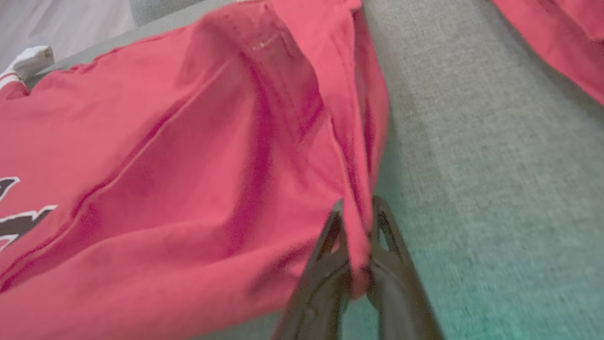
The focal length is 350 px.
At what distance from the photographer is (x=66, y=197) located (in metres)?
0.186

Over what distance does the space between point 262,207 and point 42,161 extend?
0.507 ft

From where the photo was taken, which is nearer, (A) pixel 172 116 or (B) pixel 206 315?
(B) pixel 206 315

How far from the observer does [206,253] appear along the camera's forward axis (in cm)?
13.7

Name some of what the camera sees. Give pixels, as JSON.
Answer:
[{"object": "red hem", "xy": [355, 180]}]

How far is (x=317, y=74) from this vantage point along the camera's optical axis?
0.513 feet

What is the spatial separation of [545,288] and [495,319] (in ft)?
0.062

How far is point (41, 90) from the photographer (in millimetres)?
275

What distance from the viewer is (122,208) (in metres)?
0.171

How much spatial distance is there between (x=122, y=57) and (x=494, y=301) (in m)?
0.278

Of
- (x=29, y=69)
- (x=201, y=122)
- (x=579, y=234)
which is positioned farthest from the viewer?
(x=29, y=69)

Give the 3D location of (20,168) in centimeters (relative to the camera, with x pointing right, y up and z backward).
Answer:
(-16.4, 0.0, -22.5)

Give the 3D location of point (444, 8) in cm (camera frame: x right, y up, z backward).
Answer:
(7.6, 8.7, -17.8)

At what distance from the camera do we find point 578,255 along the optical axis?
97mm

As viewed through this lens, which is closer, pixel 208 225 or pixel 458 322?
pixel 458 322

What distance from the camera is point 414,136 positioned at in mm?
141

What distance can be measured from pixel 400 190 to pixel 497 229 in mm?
38

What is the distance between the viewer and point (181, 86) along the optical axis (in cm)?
19.8
